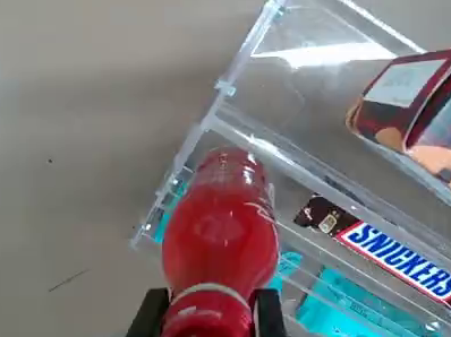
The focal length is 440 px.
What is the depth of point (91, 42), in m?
0.356
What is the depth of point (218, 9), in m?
0.350
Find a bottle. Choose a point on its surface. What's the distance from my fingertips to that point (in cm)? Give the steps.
Where the fingertips would meet: at (214, 306), depth: about 15.6 cm
Bottle: at (220, 248), depth: about 16.3 cm
Forward = object depth - fingertip depth = 16.3 - 15.6 = 0.7 cm
Right of the fingertips: about 0.2 cm
Down from the fingertips: about -1.9 cm
Straight-line distance = sqrt(forward^2 + right^2 + down^2) = sqrt(0.7^2 + 0.2^2 + (-1.9)^2) = 2.0 cm
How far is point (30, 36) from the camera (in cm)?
35.6
